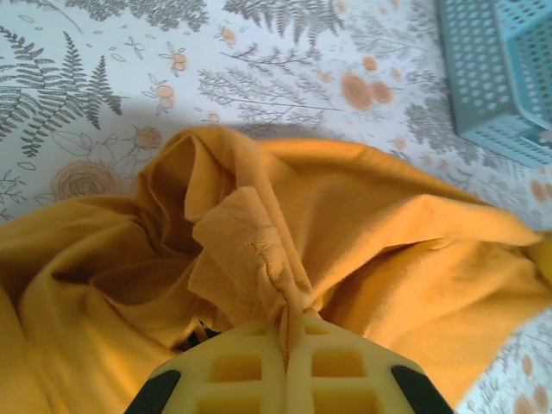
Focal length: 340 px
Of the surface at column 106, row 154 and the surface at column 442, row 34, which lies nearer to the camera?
the surface at column 106, row 154

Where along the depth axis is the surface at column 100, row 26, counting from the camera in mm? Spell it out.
two hundred fifty-six millimetres

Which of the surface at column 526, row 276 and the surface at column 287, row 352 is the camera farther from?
the surface at column 526, row 276

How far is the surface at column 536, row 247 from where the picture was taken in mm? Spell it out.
two hundred twenty-five millimetres

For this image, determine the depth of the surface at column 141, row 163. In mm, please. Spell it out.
two hundred forty-two millimetres

